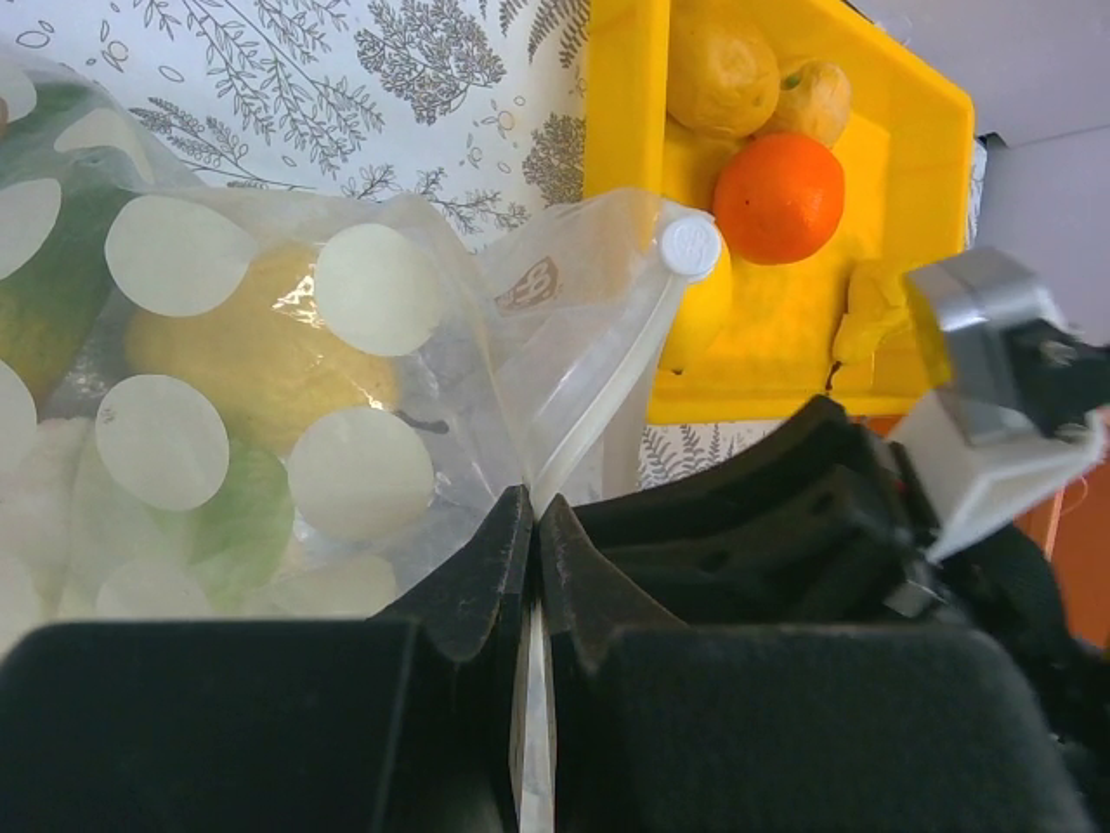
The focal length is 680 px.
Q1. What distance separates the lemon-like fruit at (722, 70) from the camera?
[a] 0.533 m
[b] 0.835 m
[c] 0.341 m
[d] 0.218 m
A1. c

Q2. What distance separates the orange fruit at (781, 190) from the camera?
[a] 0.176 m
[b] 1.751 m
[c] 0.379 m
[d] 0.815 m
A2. c

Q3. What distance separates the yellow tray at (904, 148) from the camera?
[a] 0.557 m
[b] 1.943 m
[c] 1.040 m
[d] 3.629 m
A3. a

